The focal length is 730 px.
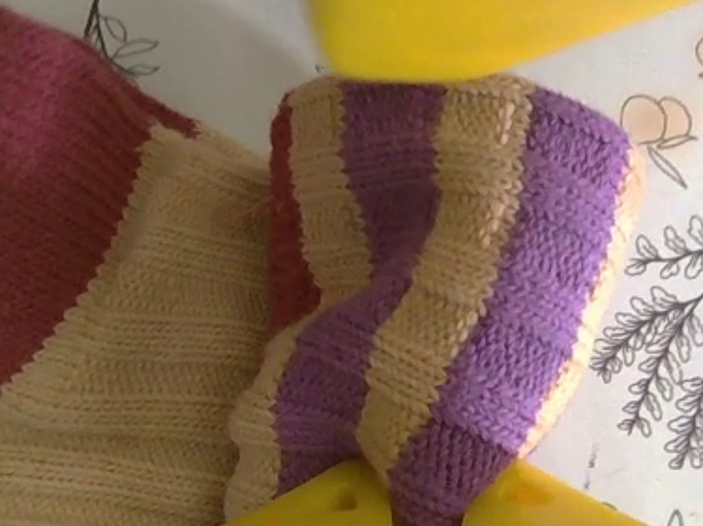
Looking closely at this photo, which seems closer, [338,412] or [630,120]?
[338,412]

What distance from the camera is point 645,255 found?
12.2 cm

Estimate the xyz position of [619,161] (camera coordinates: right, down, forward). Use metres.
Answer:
(0.032, -0.012, 0.083)

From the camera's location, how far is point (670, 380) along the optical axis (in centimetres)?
11.9

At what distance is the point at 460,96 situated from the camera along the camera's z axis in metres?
0.081

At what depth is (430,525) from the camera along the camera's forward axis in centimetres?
7.6

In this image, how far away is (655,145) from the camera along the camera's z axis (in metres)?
0.126

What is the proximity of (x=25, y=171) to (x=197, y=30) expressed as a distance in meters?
0.044

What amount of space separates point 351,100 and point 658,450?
0.077 metres

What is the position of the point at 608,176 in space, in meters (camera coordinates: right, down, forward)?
(0.030, -0.010, 0.083)

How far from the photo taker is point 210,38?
12.7 centimetres

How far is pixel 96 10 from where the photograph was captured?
5.01 inches

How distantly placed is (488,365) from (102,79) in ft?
0.213

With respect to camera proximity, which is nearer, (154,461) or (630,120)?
(154,461)

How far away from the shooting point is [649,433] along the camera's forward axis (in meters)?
0.117

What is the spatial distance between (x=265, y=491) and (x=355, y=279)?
2.8 cm

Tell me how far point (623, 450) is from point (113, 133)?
9.2cm

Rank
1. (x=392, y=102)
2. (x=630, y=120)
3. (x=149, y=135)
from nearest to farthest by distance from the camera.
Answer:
(x=392, y=102) < (x=149, y=135) < (x=630, y=120)

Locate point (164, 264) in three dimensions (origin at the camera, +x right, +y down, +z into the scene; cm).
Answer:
(-2.5, 0.0, 10.2)

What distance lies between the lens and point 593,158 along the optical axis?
8.2 centimetres

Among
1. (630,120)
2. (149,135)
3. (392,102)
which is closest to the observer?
(392,102)

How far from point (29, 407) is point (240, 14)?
7.2 cm

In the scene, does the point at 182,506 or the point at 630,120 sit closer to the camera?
the point at 182,506
